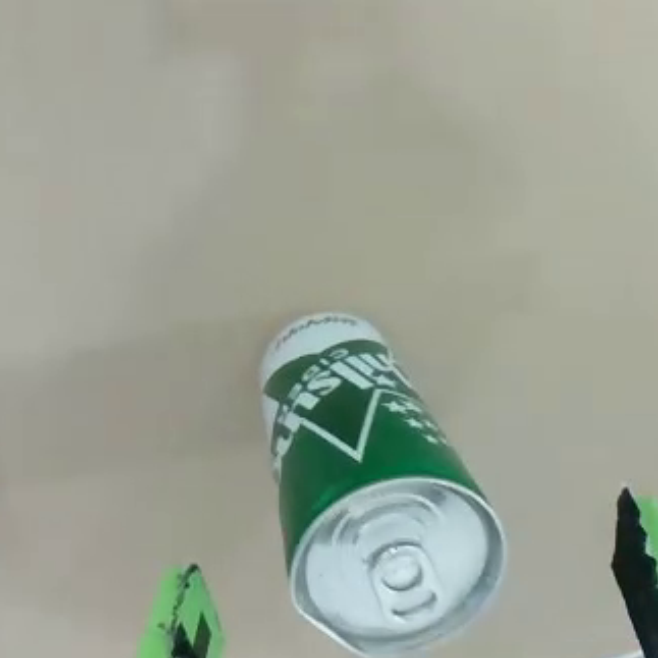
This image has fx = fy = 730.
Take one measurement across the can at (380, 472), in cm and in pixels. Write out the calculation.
Actual size ≈ 4.6 cm
Endpoints: (283, 535), (441, 433)
Apparent size = √((441 - 283)² + (535 - 433)²) = 188 px
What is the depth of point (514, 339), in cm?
29.9
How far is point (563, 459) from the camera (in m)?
0.325
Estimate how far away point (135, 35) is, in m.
0.229
